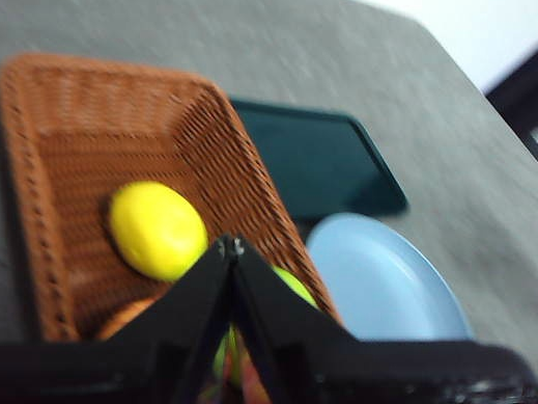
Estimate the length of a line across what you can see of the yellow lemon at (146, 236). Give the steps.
True size ≈ 5.7 cm
Endpoints: (124, 259), (184, 198)
Size in the image = √((184 - 124)² + (259 - 198)²) = 86 px
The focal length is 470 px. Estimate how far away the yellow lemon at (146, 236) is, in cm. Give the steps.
Depth = focal length · true size / size in the image = 470 · 5.7 / 86 = 31.2 cm
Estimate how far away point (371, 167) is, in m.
0.60
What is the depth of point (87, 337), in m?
0.29
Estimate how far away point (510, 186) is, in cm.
79.3
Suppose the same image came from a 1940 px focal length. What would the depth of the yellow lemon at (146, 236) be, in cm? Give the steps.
Depth = focal length · true size / size in the image = 1940 · 5.7 / 86 = 128.6 cm
